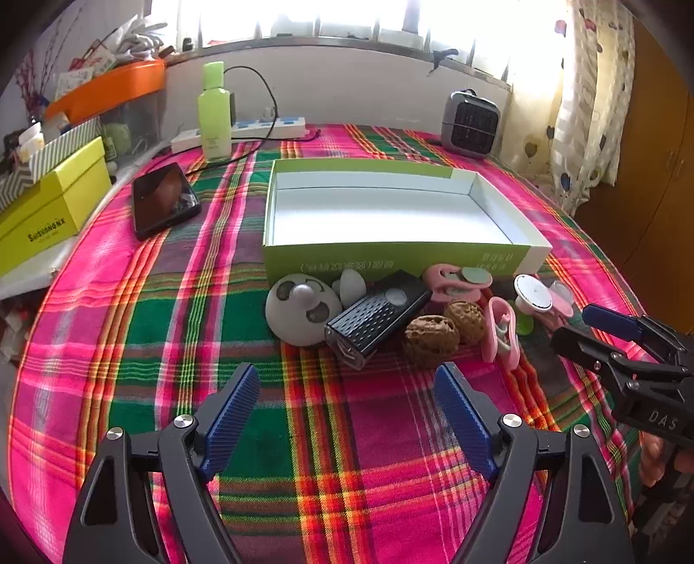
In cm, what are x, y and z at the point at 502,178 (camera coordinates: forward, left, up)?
(39.6, -28.6, 21.4)

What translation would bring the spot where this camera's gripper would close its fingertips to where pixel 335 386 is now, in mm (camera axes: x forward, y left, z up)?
(2, 6, -12)

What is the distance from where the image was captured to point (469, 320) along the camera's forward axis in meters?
0.142

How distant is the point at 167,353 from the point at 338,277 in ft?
0.399

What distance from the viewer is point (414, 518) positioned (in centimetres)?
8.8

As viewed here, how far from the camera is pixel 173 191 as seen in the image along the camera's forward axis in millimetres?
237

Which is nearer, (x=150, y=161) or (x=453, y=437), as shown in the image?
(x=453, y=437)

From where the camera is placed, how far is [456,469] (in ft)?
0.346

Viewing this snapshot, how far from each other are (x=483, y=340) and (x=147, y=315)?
22.4 cm

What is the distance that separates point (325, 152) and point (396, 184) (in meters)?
0.137

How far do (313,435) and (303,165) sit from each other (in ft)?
0.798

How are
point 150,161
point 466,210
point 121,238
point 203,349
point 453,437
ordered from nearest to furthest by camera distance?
1. point 453,437
2. point 203,349
3. point 121,238
4. point 466,210
5. point 150,161

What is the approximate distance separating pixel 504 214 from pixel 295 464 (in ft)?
0.956

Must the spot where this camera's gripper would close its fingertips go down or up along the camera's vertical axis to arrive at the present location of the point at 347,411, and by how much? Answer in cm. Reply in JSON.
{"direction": "down", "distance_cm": 2.3}

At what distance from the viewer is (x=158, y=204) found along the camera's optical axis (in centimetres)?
22.0

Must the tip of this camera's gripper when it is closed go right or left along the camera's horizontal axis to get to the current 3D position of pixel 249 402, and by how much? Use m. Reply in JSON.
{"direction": "left", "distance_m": 0.040}

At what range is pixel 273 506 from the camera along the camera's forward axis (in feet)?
0.290

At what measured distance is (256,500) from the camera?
89mm

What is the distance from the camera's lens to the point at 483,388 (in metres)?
0.136

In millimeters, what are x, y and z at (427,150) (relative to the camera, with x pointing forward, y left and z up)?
(427, -149, 267)

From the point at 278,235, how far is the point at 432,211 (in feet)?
0.522

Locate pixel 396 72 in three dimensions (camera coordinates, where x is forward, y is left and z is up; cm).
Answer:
(48.1, -12.1, 54.9)

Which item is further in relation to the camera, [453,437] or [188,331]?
[188,331]

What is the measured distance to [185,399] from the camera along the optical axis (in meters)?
0.116

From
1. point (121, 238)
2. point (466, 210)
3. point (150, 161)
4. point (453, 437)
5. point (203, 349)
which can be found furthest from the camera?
point (150, 161)

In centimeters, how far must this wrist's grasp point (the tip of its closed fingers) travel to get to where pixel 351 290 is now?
4.3

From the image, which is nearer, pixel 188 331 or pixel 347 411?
pixel 347 411
